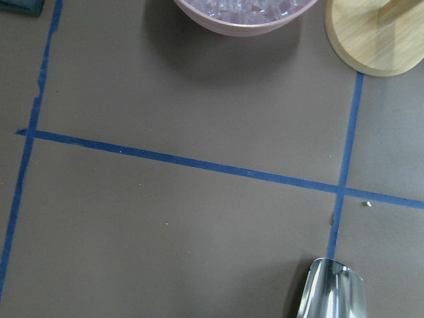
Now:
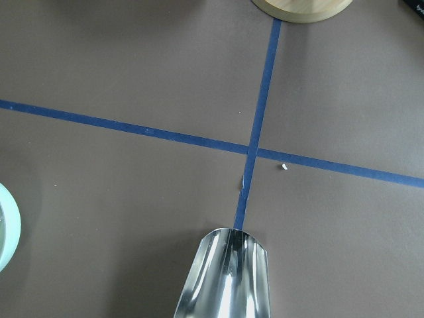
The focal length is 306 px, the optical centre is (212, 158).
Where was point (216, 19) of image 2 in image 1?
[307, 72]
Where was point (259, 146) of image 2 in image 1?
[346, 186]
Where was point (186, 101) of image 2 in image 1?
[282, 146]
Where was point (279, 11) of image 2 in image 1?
[364, 67]
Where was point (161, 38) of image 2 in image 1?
[259, 88]
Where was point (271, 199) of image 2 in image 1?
[358, 232]
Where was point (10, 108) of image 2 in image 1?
[120, 152]
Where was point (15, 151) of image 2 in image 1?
[127, 192]
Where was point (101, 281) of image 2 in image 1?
[212, 308]
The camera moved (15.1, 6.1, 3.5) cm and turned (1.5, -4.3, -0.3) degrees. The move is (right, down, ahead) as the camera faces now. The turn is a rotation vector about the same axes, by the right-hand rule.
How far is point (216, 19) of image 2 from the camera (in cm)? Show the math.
In image 1: (307, 72)
Lens distortion: small
With the camera's turn undone = (307, 72) rotated by (-1.5, 4.3, 0.3) degrees = (332, 79)
Parallax in x = 332 − 216 = 116 px
Pixels from centre = 332 − 212 = 120 px
Depth = (focal length × move right − pixels from centre × move ahead) ÷ parallax = (306 × 15.1 − 120 × 3.5) ÷ 116 = (4620.6 − 420) ÷ 116 = 4200.6 ÷ 116 = 36.2 cm
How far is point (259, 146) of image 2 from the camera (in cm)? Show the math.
In image 1: (346, 186)
Lens distortion: small
With the camera's turn undone = (346, 186) rotated by (-1.5, 4.3, 0.3) degrees = (375, 196)
Parallax in x = 375 − 259 = 116 px
Pixels from centre = 375 − 212 = 163 px
Depth = (focal length × move right − pixels from centre × move ahead) ÷ parallax = (306 × 15.1 − 163 × 3.5) ÷ 116 = (4620.6 − 570.5) ÷ 116 = 4050.1 ÷ 116 = 34.9 cm
